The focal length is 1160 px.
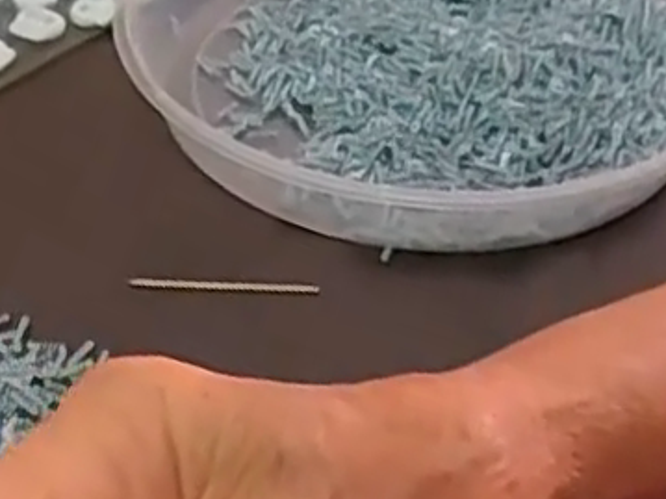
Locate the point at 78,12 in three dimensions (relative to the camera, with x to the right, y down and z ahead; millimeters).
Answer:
(-108, -101, 486)

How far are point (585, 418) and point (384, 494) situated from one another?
0.048 m

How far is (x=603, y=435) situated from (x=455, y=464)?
3.7cm

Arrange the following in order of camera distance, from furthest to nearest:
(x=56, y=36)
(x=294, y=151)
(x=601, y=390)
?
(x=56, y=36) → (x=294, y=151) → (x=601, y=390)

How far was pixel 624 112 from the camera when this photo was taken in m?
0.420

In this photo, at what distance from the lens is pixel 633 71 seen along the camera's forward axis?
43.3 cm

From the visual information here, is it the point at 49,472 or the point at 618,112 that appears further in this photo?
the point at 618,112

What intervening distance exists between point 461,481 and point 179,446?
4.9cm

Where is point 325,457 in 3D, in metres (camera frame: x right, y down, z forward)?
(-0.001, 0.036, 0.200)

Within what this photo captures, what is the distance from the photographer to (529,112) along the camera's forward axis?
0.422m

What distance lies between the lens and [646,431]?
231mm

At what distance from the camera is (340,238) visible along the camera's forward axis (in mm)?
390

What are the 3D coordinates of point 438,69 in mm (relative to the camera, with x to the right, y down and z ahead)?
(40, -68, 438)

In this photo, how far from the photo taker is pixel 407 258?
385 millimetres

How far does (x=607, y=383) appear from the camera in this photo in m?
0.231

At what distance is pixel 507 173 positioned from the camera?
408 millimetres

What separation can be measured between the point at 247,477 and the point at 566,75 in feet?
0.907

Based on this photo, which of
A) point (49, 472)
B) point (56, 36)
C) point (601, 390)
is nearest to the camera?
point (49, 472)

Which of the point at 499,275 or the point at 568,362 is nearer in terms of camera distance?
the point at 568,362

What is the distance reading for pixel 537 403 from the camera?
0.222 meters

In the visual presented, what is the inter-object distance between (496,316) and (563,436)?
17.3 centimetres

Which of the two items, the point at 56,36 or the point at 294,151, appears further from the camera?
the point at 56,36
